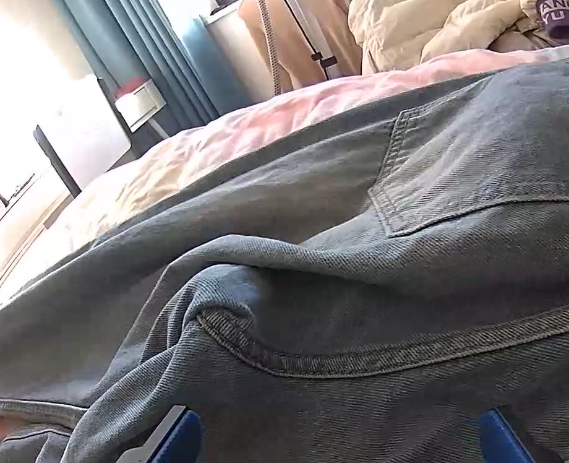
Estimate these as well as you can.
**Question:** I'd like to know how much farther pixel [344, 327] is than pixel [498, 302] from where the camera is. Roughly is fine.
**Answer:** 24 mm

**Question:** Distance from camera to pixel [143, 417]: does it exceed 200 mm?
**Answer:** nope

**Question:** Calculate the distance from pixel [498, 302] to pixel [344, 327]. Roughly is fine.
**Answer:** 60 mm

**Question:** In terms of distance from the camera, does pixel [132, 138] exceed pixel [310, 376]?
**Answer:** yep

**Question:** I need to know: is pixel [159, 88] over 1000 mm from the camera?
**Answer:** yep

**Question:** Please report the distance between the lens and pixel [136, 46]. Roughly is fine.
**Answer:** 1579 mm

